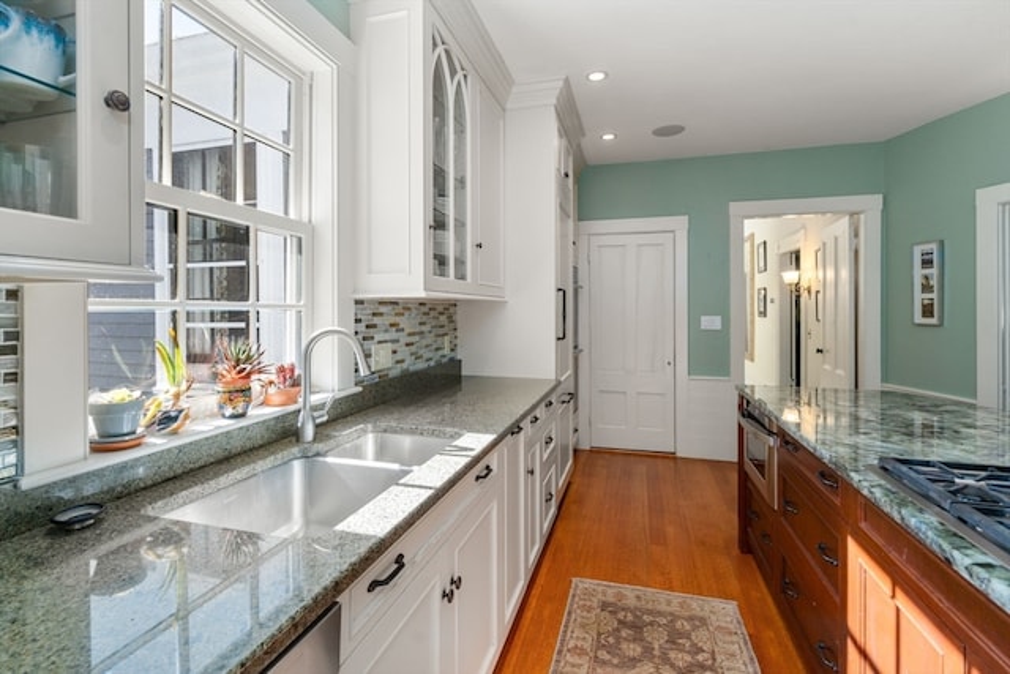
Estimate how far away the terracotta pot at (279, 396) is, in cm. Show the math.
Endpoints: (264, 399), (300, 395)
True size ≈ 12.3 cm
Apparent size = √((300 − 264)² + (399 − 395)²) = 36 px
Focal length ≈ 480 px
Distance = focal length × true size ÷ apparent size = 480 × 12.3 ÷ 36 = 164.0 cm
